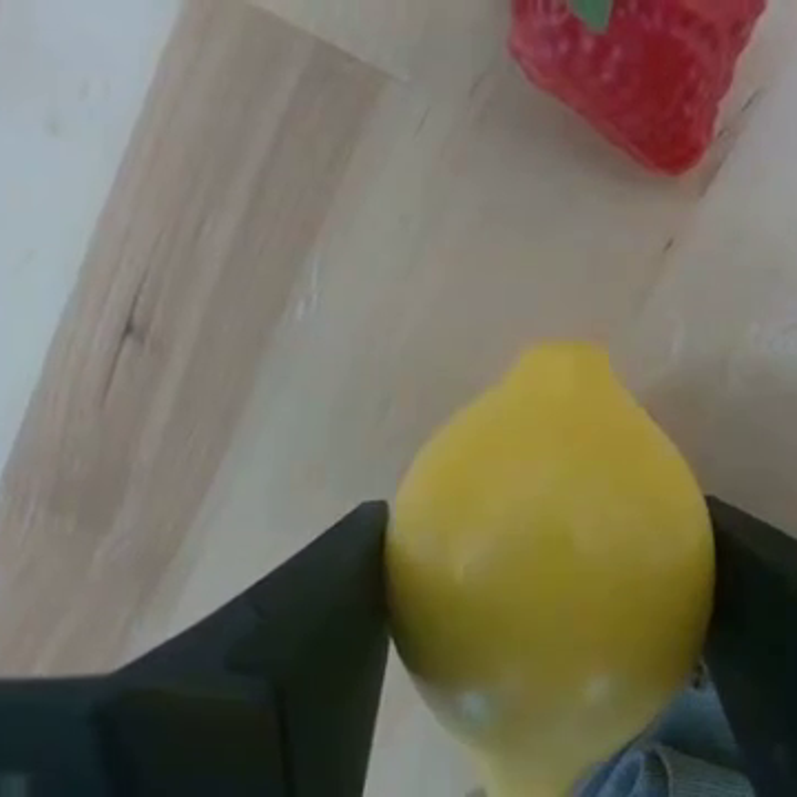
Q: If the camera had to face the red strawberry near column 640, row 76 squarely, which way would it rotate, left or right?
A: right
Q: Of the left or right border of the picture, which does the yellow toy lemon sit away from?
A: left
